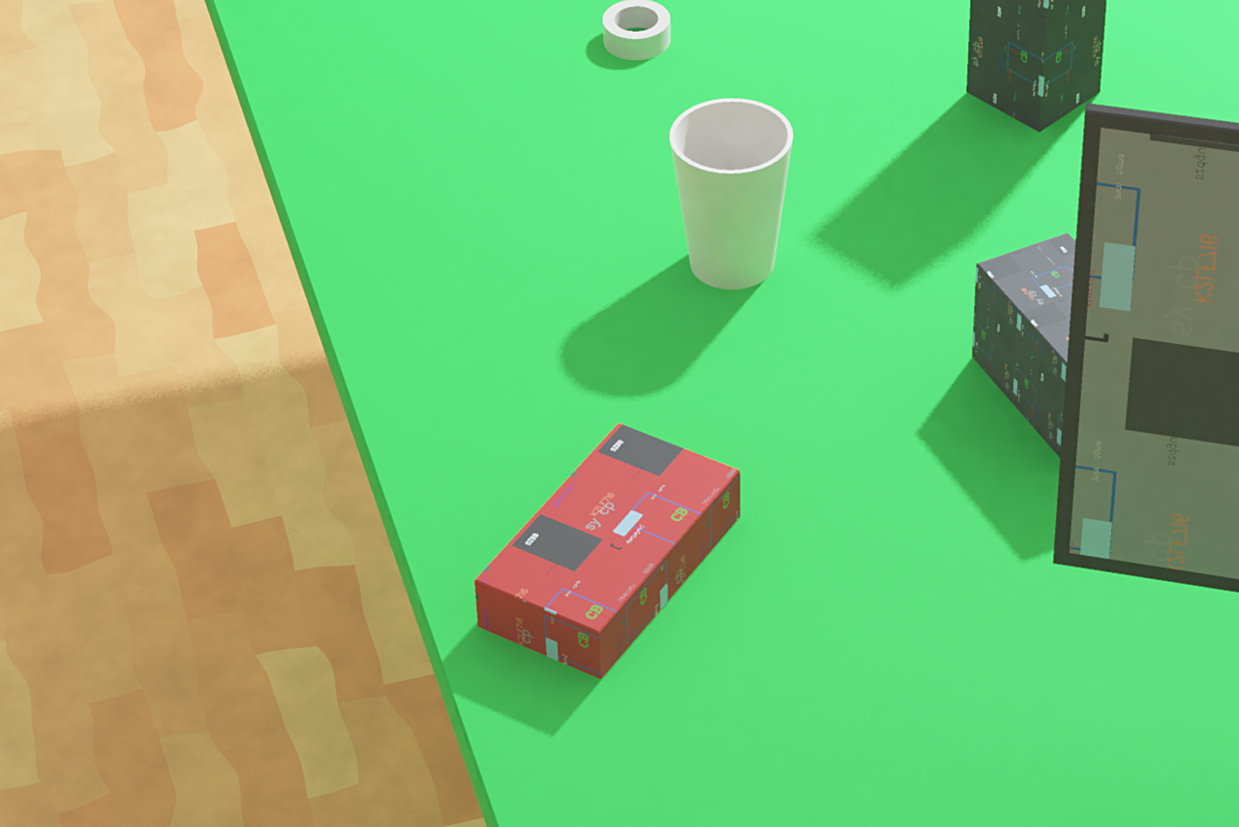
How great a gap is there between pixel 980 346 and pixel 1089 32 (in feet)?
0.977

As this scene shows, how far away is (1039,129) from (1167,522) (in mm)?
569

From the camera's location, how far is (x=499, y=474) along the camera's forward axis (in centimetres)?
229.9

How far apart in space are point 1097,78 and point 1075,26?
0.065 meters

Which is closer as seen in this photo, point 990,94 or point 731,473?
point 731,473

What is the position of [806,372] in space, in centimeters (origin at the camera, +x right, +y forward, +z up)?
(12.1, 236.4, 2.7)

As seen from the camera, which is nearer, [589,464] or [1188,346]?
[1188,346]

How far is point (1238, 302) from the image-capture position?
1924 millimetres

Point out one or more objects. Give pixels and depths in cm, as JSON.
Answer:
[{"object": "box", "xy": [608, 550], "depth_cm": 218.6}, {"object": "cup", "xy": [731, 188], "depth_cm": 235.9}]

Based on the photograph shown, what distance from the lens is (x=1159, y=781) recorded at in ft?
6.854

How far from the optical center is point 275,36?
265.8 cm

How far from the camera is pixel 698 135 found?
2413 mm

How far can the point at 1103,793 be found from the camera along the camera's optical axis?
82.03 inches

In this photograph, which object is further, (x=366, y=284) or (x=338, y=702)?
(x=338, y=702)

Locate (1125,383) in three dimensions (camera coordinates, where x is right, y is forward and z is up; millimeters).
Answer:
(273, 1980, 16)

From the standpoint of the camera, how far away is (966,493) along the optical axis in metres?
2.274

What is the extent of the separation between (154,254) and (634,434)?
132.5 centimetres

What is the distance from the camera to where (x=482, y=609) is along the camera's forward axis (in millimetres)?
2184
